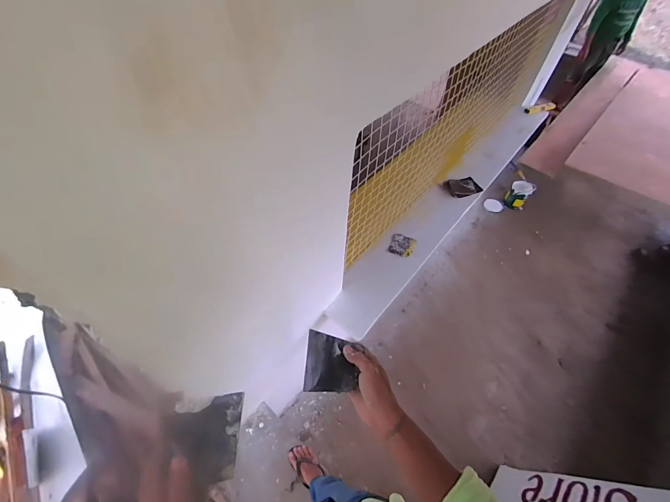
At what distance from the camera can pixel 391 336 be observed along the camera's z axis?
2.122m

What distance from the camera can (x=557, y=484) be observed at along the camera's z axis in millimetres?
1389

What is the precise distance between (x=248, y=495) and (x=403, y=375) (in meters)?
1.133

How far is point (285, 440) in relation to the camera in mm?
1332

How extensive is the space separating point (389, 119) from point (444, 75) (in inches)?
12.84

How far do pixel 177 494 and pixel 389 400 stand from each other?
286mm

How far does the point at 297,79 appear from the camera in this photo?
3.988ft

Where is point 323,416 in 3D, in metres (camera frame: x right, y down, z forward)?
(-0.069, 0.960, 1.830)

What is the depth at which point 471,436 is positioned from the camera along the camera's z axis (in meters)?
1.842

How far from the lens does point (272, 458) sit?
1.272 meters

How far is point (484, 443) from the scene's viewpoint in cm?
181.8

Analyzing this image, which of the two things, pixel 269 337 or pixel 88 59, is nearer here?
pixel 88 59

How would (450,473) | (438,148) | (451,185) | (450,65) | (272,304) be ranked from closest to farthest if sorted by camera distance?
(450,473) → (450,65) → (272,304) → (438,148) → (451,185)

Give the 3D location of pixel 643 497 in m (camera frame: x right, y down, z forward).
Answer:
(1.049, 0.840, 1.075)

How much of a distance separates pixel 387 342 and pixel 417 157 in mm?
1252

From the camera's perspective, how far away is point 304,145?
133.0 centimetres

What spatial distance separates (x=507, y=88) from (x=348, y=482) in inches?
96.48

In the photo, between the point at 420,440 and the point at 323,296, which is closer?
the point at 420,440

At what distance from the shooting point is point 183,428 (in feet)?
1.237

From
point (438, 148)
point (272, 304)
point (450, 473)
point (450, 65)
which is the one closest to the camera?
point (450, 473)

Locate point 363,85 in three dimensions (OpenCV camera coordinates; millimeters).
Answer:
(103, -604, 1155)

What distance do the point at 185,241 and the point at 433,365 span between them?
1613mm

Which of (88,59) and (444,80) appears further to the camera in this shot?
(444,80)
